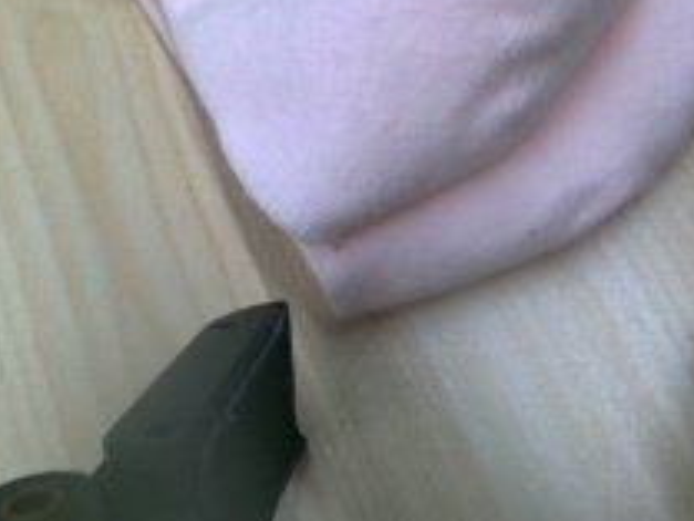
How much distance separates the camera from the point at [154, 406]? Give it in m. No need to be exact. Digits only. 0.07
How much distance separates the camera from the point at [230, 499]? Give it in m. No need to be exact. Digits only. 0.07
How much distance separates the camera from the point at [277, 446]? Give it in m. No need to be exact. Digits only. 0.09
How much distance separates the camera from the point at [337, 267]? Give it in m. No need to be exact. Digits only. 0.10
How much distance separates the camera from the point at [51, 97]? Give it in m. No need to be exact. Digits only. 0.13
How much distance separates the camera from the point at [151, 190]? Give it in m. No need to be exact. Digits only. 0.12
The point at [360, 363]: more than 0.06 m from the lens or not? yes
